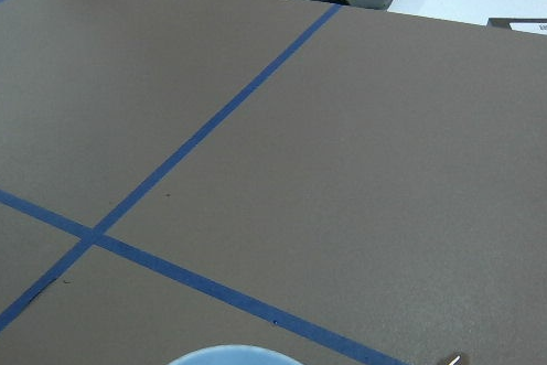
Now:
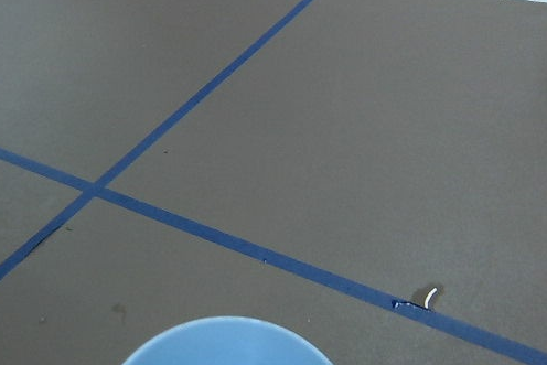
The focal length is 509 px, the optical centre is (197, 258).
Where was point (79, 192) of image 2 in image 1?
[77, 239]
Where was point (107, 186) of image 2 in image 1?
[106, 233]
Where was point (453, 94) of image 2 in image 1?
[469, 135]
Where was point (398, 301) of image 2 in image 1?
out of view
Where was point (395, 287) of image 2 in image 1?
[416, 356]
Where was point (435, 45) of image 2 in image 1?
[447, 81]
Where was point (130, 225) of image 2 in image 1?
[131, 279]
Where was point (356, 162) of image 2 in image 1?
[370, 211]
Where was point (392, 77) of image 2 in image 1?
[404, 115]
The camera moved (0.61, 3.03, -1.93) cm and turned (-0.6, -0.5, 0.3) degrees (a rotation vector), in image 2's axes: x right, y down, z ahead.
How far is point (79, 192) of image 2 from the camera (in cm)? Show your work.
Same point in image 1: (77, 239)
Lens distortion: small
Without the rotation = (77, 239) rotated by (0.6, 0.5, -0.3) degrees = (82, 234)
Shift in y = 234 - 192 = 42 px
Pixels from centre = 234 - 258 = -24 px
Depth = (focal length · move down - pixels from centre · move ahead) / shift = (509 · 3.03 - (-24) · (-1.93)) / 42 = (1542.27 - 46.32) / 42 = 1495.95 / 42 = 35.6 cm
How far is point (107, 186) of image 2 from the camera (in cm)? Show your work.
Same point in image 1: (106, 233)
Lens distortion: small
Without the rotation = (106, 233) rotated by (0.6, 0.5, -0.3) degrees = (110, 228)
Shift in y = 228 - 186 = 42 px
Pixels from centre = 228 - 258 = -30 px
Depth = (focal length · move down - pixels from centre · move ahead) / shift = (509 · 3.03 - (-30) · (-1.93)) / 42 = (1542.27 - 57.9) / 42 = 1484.37 / 42 = 35.3 cm
